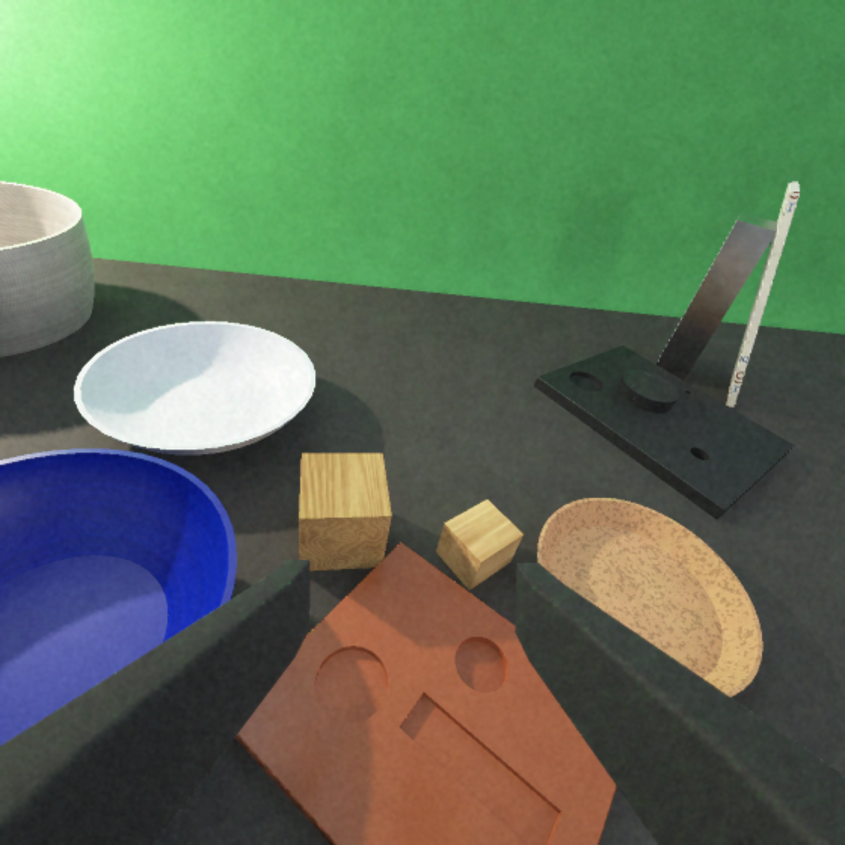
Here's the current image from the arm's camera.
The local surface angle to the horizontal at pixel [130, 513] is 48 deg.
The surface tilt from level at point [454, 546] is 89 deg.
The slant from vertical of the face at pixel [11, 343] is 17 deg.
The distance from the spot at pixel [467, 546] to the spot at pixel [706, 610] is 6 inches.
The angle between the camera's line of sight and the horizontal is 39 deg.
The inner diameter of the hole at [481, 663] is 1 inch.
